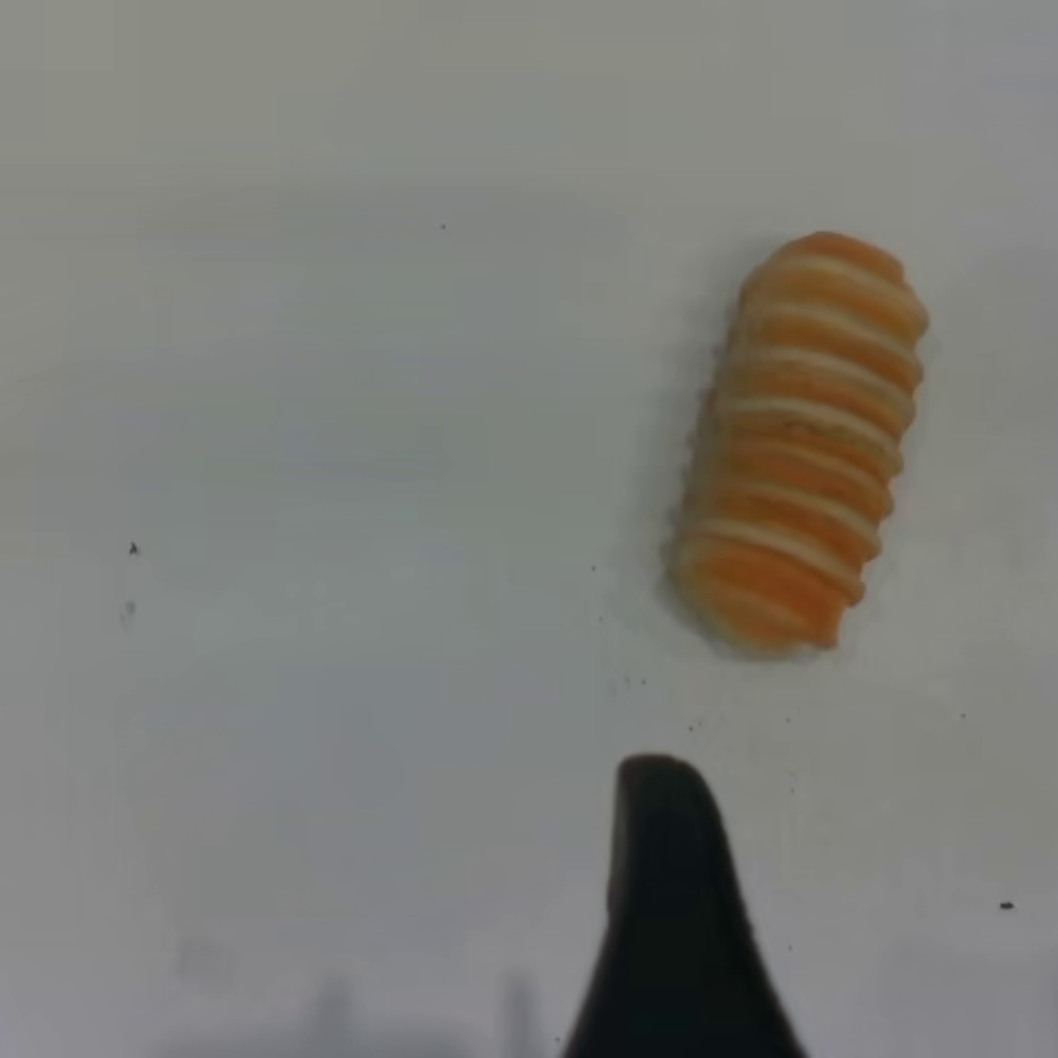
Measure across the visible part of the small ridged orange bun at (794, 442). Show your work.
True size: about 6.3 cm
Edges: (704, 421), (901, 468)
Size in the image = sqrt((901 - 704)^2 + (468 - 421)^2) = 203 px
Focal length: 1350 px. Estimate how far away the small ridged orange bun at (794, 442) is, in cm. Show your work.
Depth = focal length * true size / size in the image = 1350 * 6.3 / 203 = 41.9 cm
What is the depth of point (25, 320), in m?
0.478
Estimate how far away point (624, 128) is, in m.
0.511
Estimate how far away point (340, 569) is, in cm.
44.8
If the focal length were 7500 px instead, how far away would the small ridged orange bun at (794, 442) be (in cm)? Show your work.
Depth = focal length * true size / size in the image = 7500 * 6.3 / 203 = 232.8 cm
